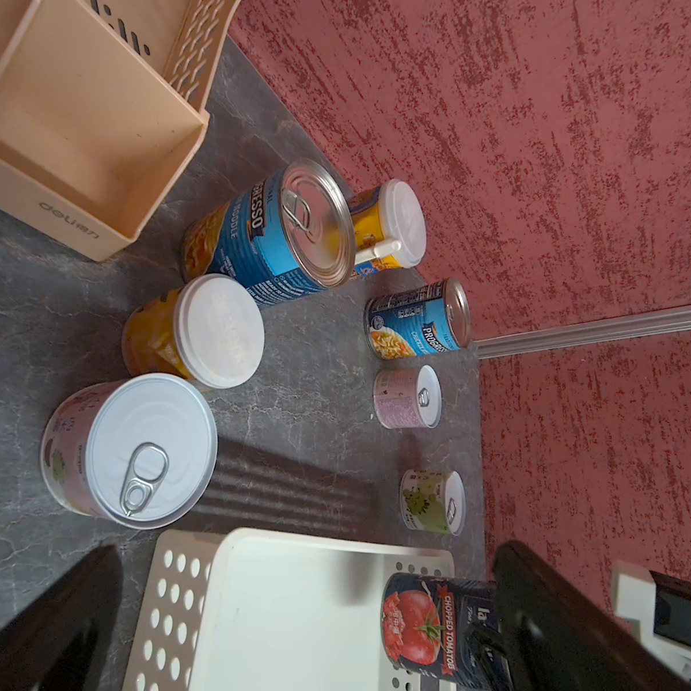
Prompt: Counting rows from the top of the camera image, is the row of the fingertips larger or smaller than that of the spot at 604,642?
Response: smaller

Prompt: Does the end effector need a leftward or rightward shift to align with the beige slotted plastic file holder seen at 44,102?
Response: left

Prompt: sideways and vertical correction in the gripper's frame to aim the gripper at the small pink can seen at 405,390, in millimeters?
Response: right: 123 millimeters, down: 181 millimeters

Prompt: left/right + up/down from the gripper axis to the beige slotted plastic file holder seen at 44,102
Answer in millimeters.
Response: left: 151 millimeters, up: 103 millimeters

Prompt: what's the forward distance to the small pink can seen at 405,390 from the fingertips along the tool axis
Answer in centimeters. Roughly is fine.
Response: 35 centimeters

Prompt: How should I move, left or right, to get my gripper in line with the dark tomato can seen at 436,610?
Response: right

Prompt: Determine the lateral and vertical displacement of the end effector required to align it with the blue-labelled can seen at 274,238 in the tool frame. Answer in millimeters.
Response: left: 21 millimeters, up: 31 millimeters

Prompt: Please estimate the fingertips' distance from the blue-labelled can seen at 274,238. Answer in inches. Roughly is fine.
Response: 8 inches

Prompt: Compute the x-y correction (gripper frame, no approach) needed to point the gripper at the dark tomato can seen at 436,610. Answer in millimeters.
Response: right: 110 millimeters, down: 252 millimeters

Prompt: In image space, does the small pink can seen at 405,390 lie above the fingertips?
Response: yes

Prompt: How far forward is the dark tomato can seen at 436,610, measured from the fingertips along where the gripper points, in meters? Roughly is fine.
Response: 0.14 meters

